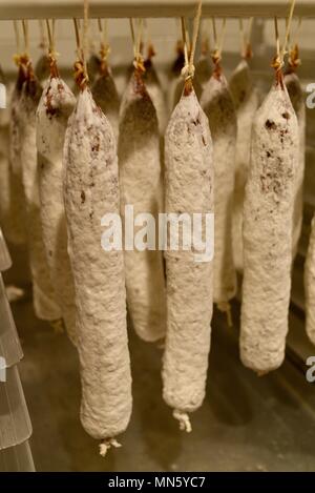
- Width of the cured sausage at (x=96, y=270) please. In cm, please.
- 4.8 centimetres
- Find the true width of the salami with dark spots at (x=268, y=232). In cm, please.
- 5.1 centimetres
- how long is the salami with dark spots at (x=268, y=232)
In cm, please.
- 32.0 centimetres
- what length is the cured sausage at (x=96, y=270)
In cm, please.
- 37.0 centimetres
- What's the distance from my viewpoint to the salami with dark spots at (x=268, y=232)? In cm, please.
- 89.6 centimetres
